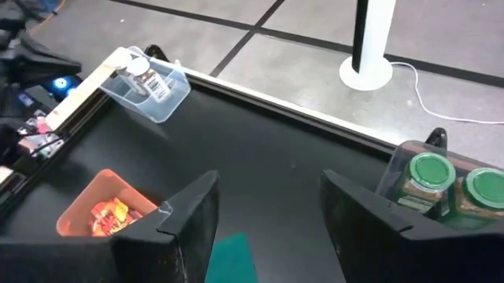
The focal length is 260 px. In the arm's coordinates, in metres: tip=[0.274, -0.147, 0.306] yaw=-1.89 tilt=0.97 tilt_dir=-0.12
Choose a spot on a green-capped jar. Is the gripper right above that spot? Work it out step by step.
Green-capped jar: at (428, 179)
Going straight down, the gripper lands at: (321, 270)
Error right in the picture ≈ 0.135 m
Error up in the picture ≈ 0.074 m
Picture right, in the arm's axes = (cos(yaw), sin(yaw)) = (cos(-1.89), sin(-1.89)) = (-0.314, -0.949)
Picture up, in the arm's axes = (-sin(yaw), cos(yaw)) = (0.949, -0.314)
Move = error right × picture right + error up × picture up = 0.135 × (-0.314, -0.949) + 0.074 × (0.949, -0.314) = (0.028, -0.151) m
Goal = tip + move = (0.274, -0.147) + (0.028, -0.151) = (0.302, -0.298) m
Length of the move = √(0.028² + (-0.151)²) = 0.154 m
Lined up (within 0.02 m)? 0.154 ≥ 0.02, so no
